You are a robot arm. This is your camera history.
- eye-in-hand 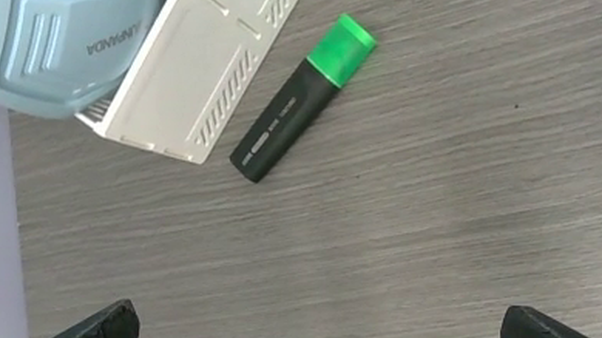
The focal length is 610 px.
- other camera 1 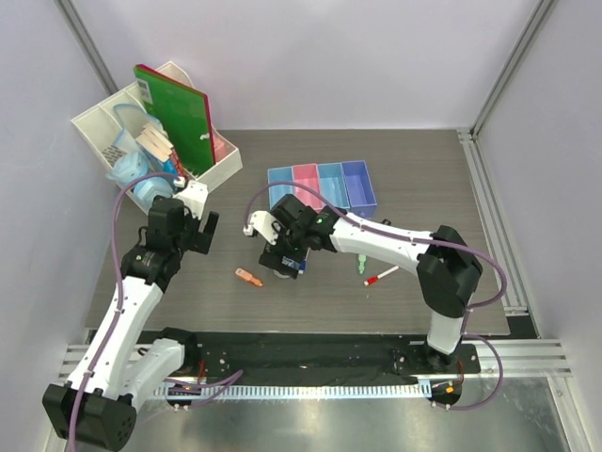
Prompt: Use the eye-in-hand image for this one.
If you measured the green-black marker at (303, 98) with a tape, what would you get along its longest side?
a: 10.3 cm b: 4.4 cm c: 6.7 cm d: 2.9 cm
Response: a

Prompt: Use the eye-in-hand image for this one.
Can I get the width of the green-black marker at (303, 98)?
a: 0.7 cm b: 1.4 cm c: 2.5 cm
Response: c

